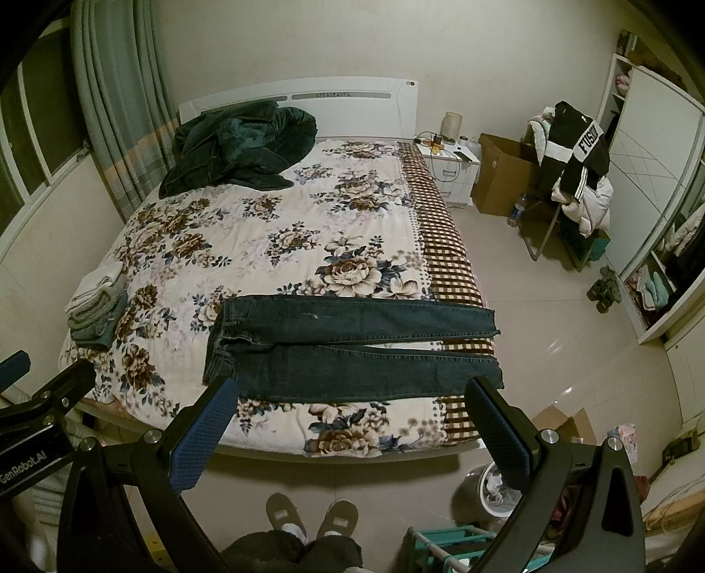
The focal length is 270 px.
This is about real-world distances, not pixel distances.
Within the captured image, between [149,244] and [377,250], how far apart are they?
1046 mm

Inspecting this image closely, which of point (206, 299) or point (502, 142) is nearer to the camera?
point (206, 299)

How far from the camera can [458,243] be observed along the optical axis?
1.002 metres

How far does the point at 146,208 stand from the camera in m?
1.208

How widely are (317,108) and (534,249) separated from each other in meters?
2.020

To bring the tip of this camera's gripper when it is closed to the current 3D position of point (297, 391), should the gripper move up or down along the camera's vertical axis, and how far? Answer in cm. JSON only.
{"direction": "down", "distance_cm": 20.6}

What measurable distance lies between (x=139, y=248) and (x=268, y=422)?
1.032 m

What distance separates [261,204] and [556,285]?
7.024 feet

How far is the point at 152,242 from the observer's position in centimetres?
102.9

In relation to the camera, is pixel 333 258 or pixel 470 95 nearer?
pixel 333 258

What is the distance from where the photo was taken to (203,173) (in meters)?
1.262

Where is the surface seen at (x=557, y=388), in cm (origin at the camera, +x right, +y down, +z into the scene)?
(127.0, 53.1, 125.7)

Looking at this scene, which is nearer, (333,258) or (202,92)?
(333,258)

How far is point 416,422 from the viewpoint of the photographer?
0.678 meters

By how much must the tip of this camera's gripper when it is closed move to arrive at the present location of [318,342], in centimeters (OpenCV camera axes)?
(-8.9, 8.1, 63.8)

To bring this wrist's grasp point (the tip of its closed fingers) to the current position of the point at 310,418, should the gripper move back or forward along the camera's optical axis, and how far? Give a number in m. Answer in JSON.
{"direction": "forward", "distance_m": 0.550}

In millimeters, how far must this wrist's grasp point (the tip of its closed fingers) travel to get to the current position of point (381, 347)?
656

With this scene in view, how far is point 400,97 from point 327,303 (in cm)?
159.1

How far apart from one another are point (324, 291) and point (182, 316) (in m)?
0.501

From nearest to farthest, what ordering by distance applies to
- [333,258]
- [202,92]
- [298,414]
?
[298,414] → [333,258] → [202,92]

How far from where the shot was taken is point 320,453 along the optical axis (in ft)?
2.135

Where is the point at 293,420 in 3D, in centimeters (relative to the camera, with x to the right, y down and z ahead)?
(-15.1, 32.0, 67.5)

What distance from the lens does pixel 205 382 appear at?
699 mm

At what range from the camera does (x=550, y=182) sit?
1.463 meters

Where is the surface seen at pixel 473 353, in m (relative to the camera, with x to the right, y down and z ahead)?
(0.373, 0.158, 0.761)

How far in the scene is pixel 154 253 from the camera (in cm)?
98.4

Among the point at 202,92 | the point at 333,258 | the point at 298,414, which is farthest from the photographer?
the point at 202,92
